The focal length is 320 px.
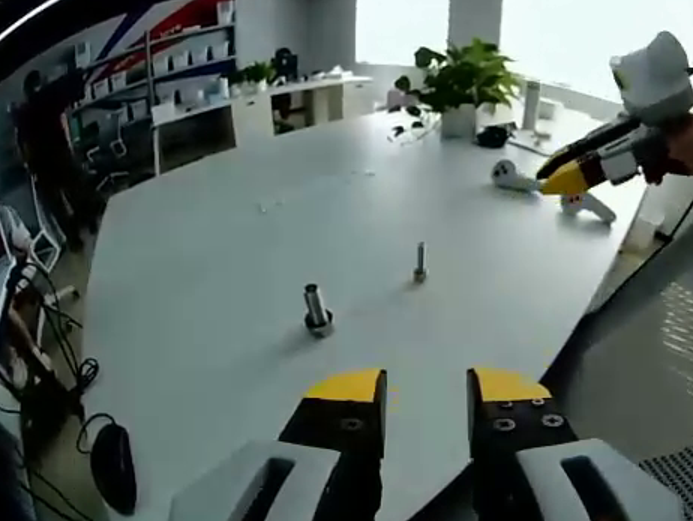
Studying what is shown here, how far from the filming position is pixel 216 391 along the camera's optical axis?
325 mm

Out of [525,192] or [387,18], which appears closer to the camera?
[525,192]

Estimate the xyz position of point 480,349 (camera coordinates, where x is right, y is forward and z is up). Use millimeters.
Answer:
(147, 328, -104)

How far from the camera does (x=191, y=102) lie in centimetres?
275.6

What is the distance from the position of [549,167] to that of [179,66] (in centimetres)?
584.4

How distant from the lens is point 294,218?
24.21 inches

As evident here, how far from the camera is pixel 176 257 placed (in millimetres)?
549

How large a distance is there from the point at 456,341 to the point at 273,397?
21.5 cm

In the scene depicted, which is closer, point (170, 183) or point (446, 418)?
point (446, 418)

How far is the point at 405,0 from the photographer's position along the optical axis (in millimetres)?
2917

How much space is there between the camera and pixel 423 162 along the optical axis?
800 millimetres

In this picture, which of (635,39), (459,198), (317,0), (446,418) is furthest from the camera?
(317,0)

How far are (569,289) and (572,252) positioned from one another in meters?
0.103

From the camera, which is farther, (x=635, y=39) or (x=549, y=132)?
(x=635, y=39)

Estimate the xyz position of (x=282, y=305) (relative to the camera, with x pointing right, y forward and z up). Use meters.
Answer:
(-0.088, 0.426, -0.061)

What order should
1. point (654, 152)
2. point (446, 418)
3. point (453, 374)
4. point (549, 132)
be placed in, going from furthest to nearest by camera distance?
point (549, 132) → point (453, 374) → point (446, 418) → point (654, 152)

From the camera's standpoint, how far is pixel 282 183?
2.511 ft

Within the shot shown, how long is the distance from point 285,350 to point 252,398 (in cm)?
7.4

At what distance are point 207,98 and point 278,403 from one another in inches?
134.09

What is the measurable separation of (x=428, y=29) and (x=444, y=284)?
3697 mm

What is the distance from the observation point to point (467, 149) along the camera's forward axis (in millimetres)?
882

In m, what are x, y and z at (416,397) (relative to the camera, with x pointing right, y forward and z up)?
(0.064, 0.296, -0.139)

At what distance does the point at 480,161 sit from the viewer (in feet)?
2.607
